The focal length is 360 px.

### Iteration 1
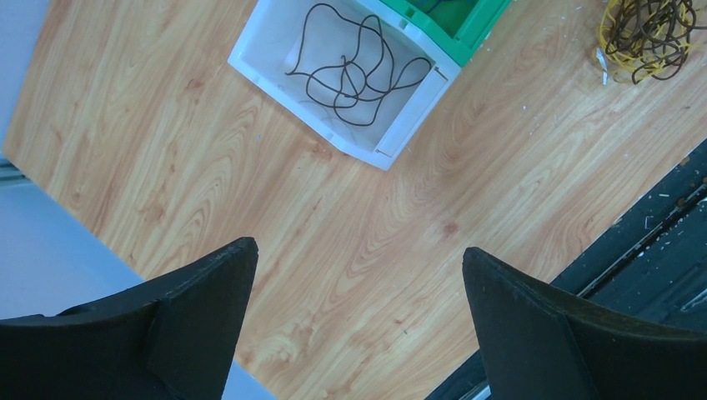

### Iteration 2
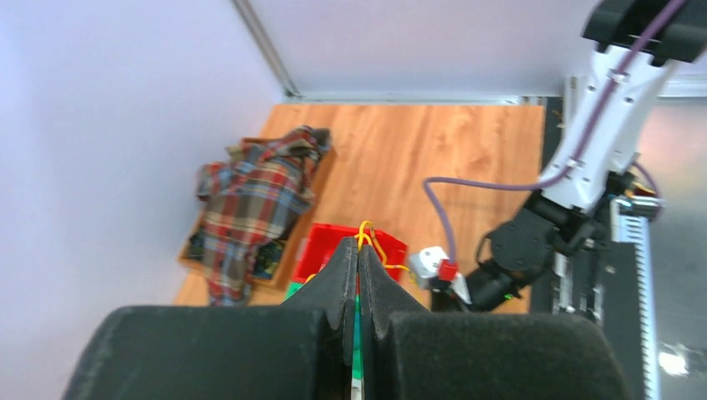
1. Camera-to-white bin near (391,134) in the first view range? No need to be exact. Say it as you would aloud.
fourteen inches

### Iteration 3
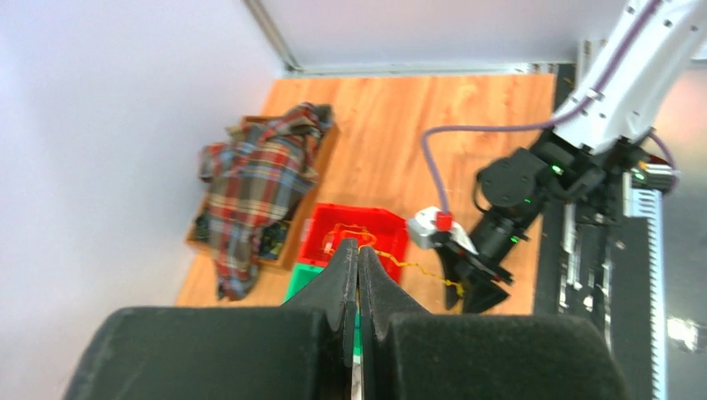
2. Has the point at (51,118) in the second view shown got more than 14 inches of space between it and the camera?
yep

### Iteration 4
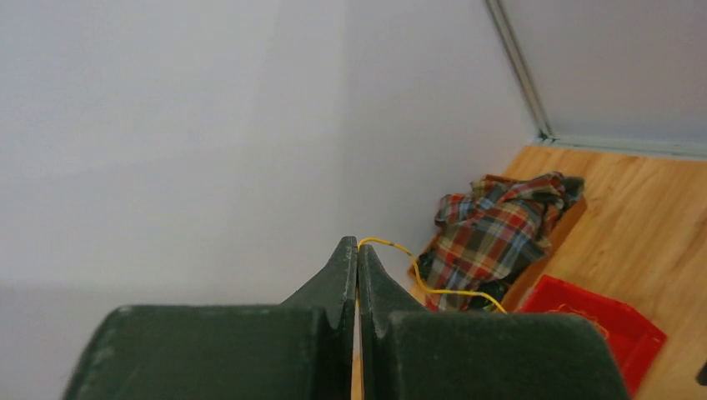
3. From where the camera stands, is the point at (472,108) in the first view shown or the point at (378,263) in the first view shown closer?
the point at (472,108) in the first view shown
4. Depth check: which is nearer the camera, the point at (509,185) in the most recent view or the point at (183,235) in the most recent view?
the point at (183,235) in the most recent view
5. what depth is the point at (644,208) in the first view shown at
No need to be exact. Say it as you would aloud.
fourteen inches
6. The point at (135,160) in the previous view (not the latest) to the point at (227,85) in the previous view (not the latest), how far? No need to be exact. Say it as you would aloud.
twelve inches
